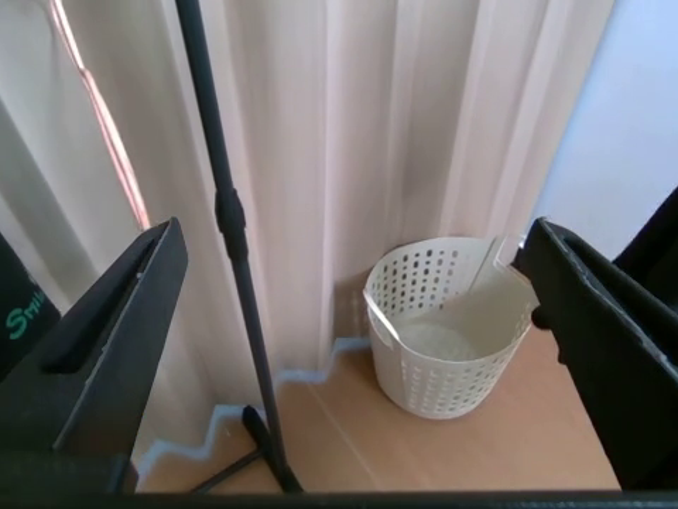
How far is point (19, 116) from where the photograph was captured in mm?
492

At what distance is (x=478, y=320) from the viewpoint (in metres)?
1.318

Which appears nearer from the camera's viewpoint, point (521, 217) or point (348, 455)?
point (348, 455)

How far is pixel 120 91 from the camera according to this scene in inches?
22.69

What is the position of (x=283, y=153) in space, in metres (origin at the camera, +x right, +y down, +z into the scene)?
(-0.096, -0.176, 0.799)

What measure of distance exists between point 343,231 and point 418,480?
0.618 m

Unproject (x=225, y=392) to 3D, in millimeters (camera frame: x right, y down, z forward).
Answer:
(-283, 341, 1145)

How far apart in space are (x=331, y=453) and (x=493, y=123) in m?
0.875

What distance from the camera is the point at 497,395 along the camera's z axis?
1.270 metres

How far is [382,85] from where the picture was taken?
81.4cm

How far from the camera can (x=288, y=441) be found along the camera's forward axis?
1.168m

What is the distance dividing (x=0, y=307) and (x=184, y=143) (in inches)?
12.04

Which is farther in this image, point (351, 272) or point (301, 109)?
point (351, 272)

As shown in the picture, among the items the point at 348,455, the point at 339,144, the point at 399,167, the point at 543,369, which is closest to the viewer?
the point at 339,144

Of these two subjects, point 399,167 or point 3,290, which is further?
point 399,167

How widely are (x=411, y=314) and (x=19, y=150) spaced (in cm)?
108.5

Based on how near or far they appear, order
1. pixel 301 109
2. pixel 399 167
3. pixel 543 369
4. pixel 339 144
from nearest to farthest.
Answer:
pixel 301 109, pixel 339 144, pixel 399 167, pixel 543 369

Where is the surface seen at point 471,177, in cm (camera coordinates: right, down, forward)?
(32.2, -19.0, 114.7)

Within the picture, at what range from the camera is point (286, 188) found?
33.56 inches

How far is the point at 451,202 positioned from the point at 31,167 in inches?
35.92

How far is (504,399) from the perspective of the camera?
1259mm

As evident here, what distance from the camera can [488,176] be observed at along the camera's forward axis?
1178 millimetres

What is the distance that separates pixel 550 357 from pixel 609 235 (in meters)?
0.380
